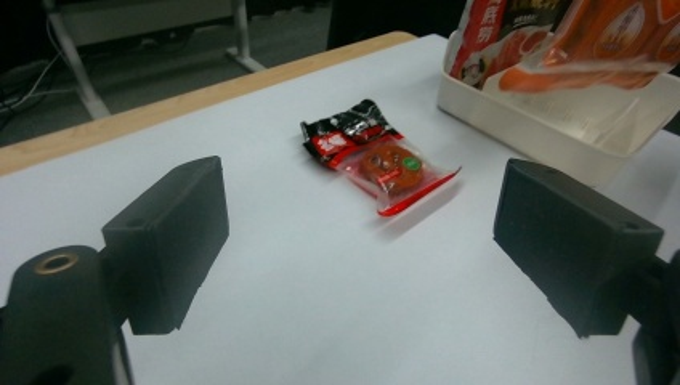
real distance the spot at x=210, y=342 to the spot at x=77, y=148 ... 277 millimeters
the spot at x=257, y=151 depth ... 368 millimeters
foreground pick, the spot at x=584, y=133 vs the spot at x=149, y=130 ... The spot at x=149, y=130
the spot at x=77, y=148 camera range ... 364 millimeters
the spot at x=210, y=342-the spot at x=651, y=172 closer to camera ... The spot at x=210, y=342
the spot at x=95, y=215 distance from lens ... 289 millimeters
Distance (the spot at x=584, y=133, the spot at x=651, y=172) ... 83 millimeters
